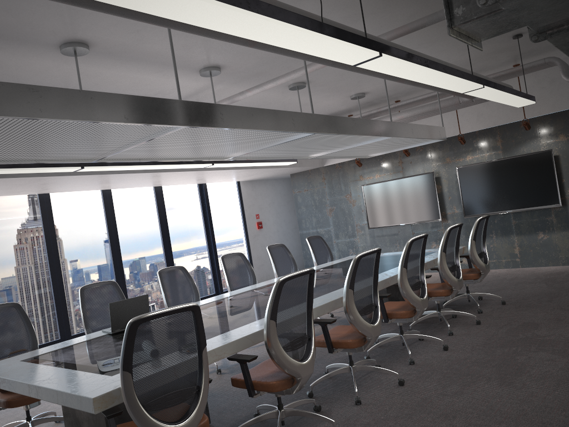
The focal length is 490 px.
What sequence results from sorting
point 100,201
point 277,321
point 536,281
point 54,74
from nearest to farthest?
1. point 277,321
2. point 54,74
3. point 536,281
4. point 100,201

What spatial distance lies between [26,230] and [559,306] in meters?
7.78

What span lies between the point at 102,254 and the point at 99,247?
0.13 meters

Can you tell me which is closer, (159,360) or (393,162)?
(159,360)

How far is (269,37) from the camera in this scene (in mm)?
2532

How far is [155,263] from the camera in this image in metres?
9.76

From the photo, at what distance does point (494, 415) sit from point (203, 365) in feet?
6.57

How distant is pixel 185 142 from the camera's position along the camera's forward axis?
4328mm

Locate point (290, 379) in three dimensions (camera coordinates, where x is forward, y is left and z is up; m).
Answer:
(3.34, -0.04, -1.12)

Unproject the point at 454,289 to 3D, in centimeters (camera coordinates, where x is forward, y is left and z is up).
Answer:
(549, -190, -85)

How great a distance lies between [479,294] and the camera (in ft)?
20.9

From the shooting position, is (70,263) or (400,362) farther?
(70,263)

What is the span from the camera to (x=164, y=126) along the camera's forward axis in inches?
140

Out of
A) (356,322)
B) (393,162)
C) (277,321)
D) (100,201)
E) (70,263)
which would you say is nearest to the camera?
(277,321)

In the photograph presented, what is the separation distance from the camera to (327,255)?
26.2 feet

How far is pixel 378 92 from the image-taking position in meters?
8.20

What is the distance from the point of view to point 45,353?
3970 mm

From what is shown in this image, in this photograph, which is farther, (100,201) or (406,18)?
(100,201)

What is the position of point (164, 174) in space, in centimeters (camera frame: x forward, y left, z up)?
(807, 196, 64)

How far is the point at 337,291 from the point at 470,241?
2284 millimetres

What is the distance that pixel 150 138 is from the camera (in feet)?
12.6

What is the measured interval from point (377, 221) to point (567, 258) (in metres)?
3.51

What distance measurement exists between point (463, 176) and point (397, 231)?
1.79 metres
